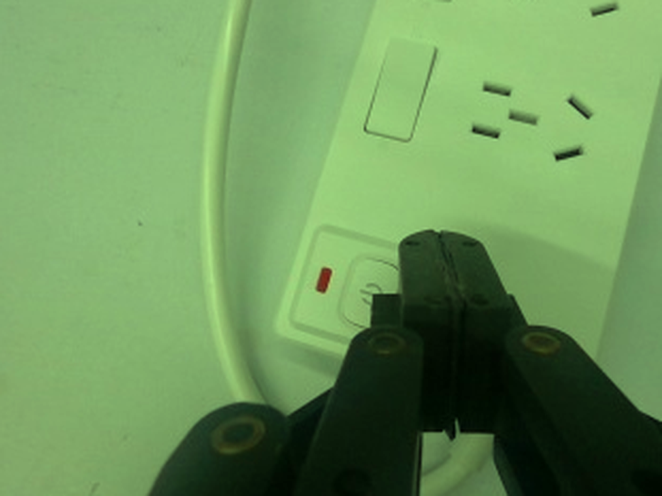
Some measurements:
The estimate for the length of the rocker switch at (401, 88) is 2.9 cm.
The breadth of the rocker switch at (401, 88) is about 1.4 cm.
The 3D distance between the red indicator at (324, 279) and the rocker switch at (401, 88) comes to 5.8 cm.
